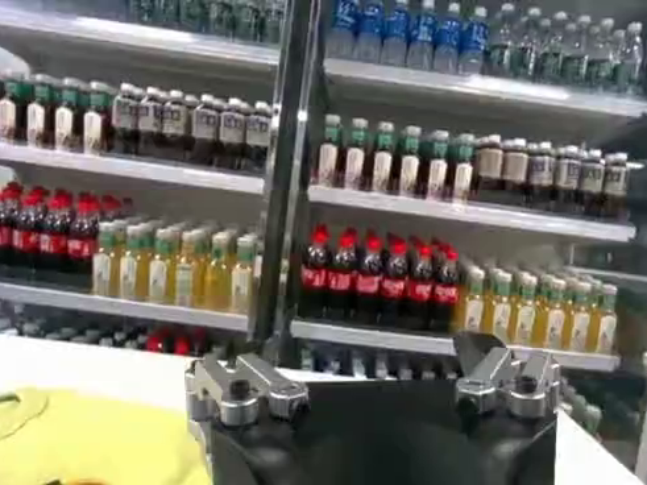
camera distance the spot at pixel x=513, y=239 minus the spot at pixel x=374, y=141	0.264 metres
the spot at pixel x=12, y=127 z distance from camera	1.208 metres
camera-to-spot at pixel x=170, y=108 distance	1.192 metres
viewer distance to the spot at pixel x=248, y=142	1.199 metres
